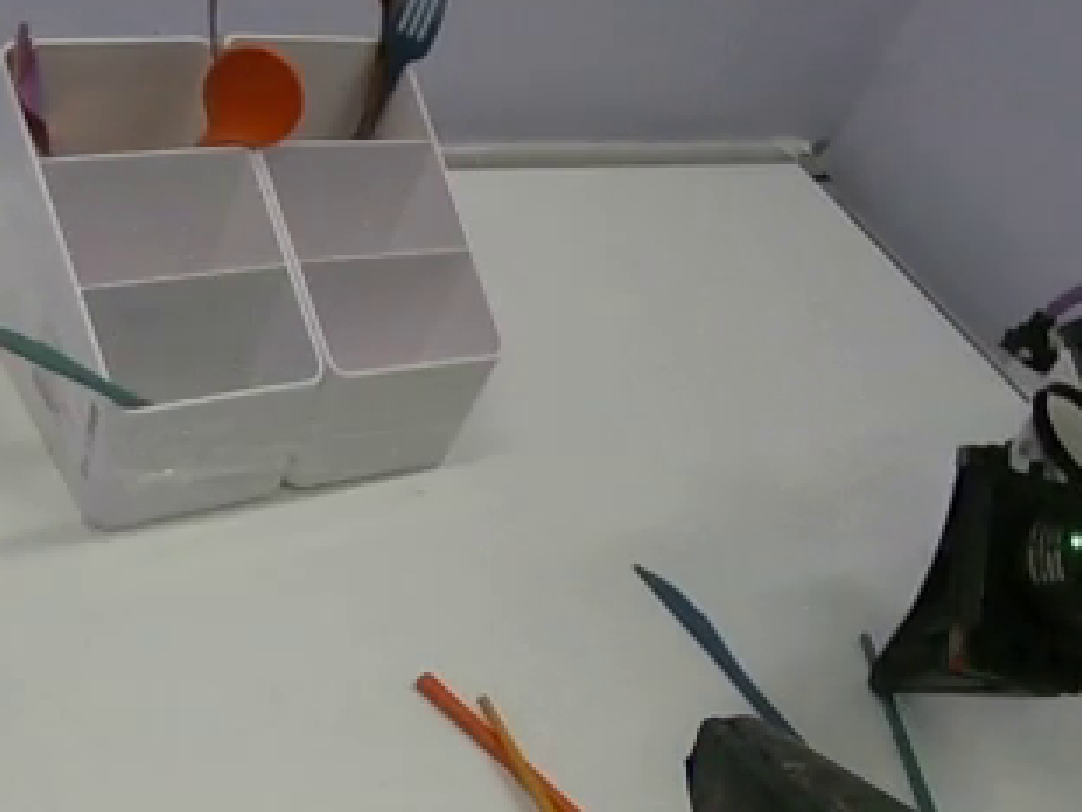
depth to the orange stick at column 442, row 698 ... 557 mm
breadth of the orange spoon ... 41 mm
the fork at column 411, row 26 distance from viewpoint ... 614 mm
